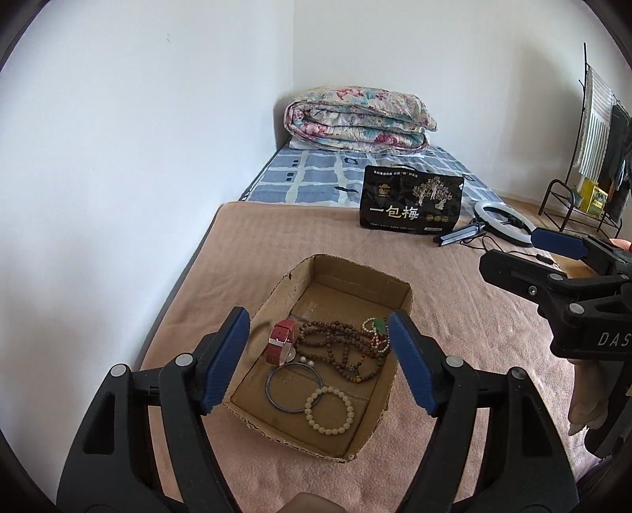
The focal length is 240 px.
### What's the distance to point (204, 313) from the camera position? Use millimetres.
about 350 millimetres

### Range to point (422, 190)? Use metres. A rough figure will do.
about 0.49 metres

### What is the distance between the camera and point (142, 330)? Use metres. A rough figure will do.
about 0.30 metres

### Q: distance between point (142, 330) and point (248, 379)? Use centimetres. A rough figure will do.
about 20 centimetres

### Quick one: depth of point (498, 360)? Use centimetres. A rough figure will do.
about 28 centimetres

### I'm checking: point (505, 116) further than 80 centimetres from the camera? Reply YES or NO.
YES

